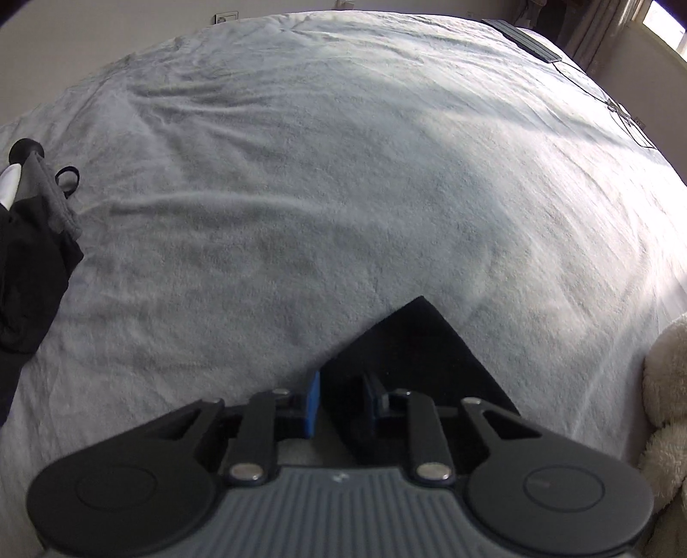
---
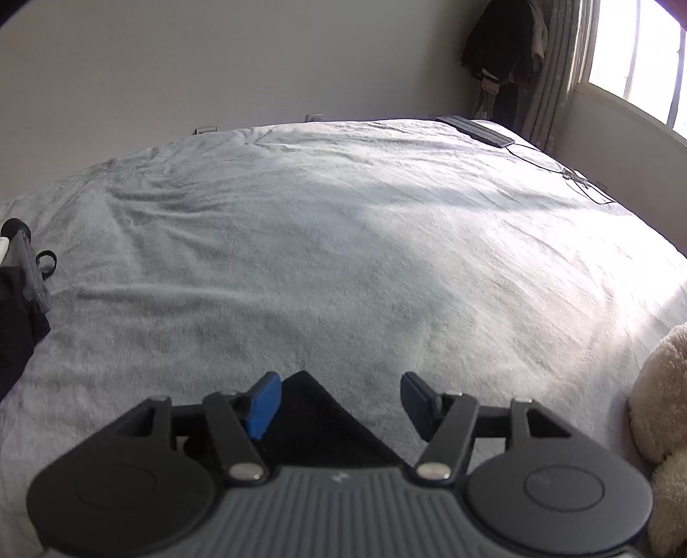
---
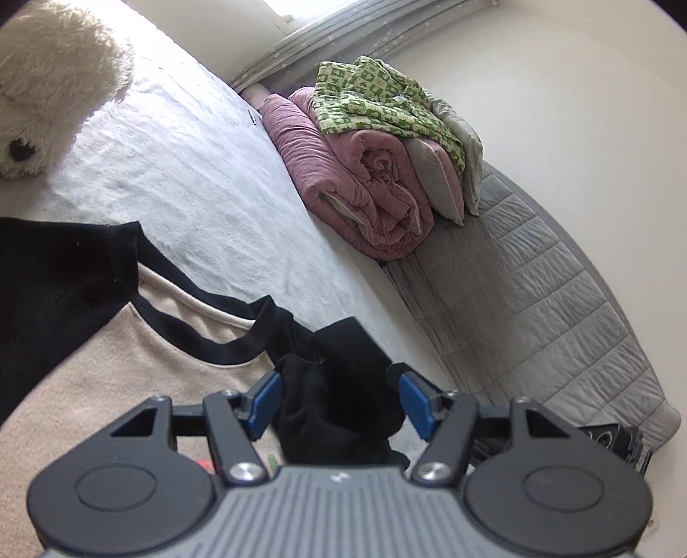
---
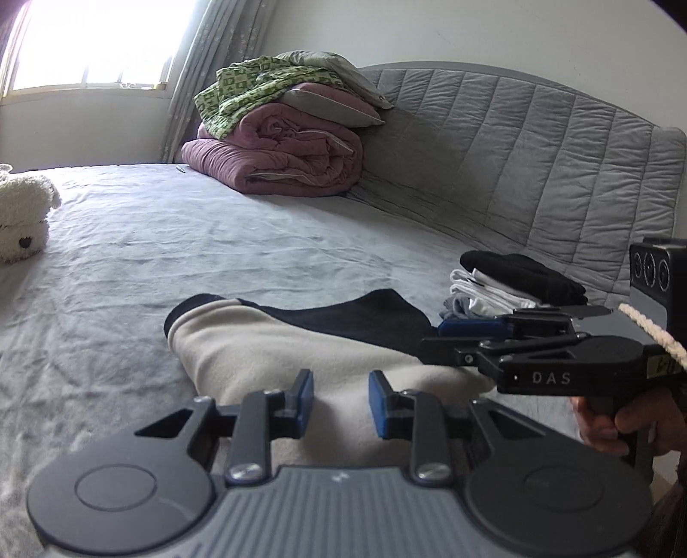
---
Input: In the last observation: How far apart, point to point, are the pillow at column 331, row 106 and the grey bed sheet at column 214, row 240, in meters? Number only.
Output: 0.728
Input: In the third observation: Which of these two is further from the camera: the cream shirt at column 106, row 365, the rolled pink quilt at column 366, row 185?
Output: rolled pink quilt
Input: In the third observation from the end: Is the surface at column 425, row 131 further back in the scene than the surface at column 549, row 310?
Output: Yes.
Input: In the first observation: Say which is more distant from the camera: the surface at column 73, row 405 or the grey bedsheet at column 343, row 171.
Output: grey bedsheet at column 343, row 171
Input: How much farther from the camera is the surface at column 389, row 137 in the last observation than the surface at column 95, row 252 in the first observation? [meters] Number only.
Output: 0.880
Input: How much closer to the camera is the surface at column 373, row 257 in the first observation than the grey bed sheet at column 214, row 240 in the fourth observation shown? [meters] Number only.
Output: 0.265
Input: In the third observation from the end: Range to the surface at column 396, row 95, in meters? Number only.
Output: 1.420
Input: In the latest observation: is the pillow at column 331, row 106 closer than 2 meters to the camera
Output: Yes.
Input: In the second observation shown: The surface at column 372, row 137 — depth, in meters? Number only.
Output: 0.617
